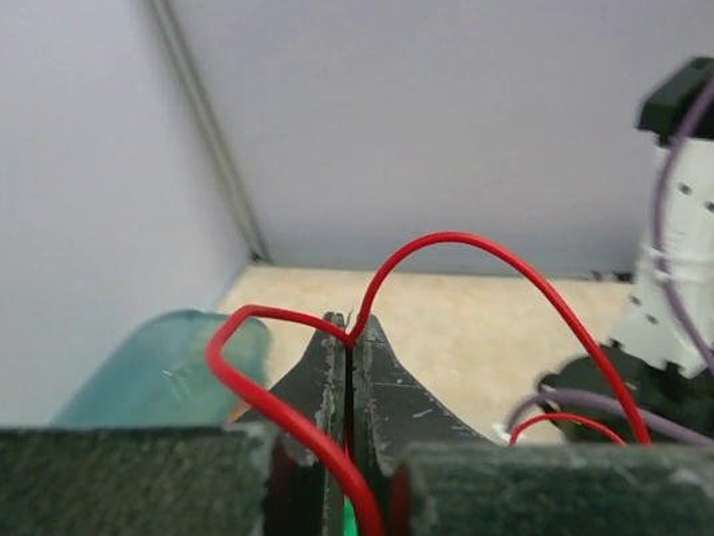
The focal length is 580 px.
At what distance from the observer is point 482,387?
2.521 ft

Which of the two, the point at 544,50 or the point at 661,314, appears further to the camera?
the point at 544,50

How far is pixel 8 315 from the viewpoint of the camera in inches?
28.56

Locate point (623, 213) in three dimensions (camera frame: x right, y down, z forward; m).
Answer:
(0.401, -0.082, 0.871)

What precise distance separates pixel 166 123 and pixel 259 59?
7.53 inches

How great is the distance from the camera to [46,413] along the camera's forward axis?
0.783 meters

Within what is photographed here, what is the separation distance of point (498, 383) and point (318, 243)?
49.5cm

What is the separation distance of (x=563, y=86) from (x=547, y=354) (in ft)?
1.201

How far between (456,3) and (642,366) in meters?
0.538

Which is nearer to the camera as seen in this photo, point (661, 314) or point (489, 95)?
point (661, 314)

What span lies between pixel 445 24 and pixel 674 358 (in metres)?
0.542

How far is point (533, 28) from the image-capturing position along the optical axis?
0.752 meters

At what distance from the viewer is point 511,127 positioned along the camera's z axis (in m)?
0.850

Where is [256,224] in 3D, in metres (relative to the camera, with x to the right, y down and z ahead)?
(-0.203, -0.088, 1.162)

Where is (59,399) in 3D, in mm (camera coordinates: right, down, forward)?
(-415, 183, 802)

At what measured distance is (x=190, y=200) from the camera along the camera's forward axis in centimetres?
103.0

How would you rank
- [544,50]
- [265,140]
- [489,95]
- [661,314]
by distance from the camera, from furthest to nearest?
[265,140], [489,95], [544,50], [661,314]

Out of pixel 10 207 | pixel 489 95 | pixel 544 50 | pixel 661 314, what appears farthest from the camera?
pixel 489 95

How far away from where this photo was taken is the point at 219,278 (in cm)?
110.7

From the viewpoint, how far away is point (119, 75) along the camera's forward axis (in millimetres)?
867

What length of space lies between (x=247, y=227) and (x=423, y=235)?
1.194 ft

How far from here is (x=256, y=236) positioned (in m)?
1.174
